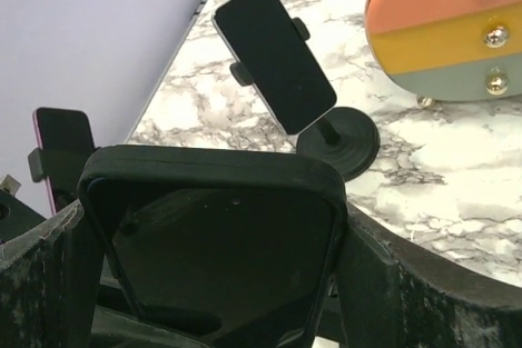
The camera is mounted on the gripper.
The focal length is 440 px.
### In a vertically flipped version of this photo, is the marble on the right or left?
right

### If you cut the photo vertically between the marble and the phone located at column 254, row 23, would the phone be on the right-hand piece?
no

